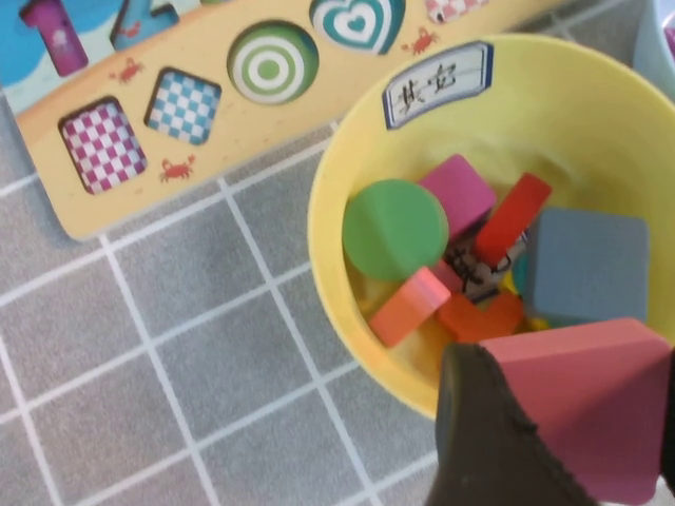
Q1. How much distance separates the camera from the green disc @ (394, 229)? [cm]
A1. 20.0 centimetres

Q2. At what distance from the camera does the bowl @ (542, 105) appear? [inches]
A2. 8.3 inches

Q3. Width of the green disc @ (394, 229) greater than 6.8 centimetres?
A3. nope

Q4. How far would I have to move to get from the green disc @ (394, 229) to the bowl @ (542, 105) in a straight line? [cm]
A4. 6.4 centimetres

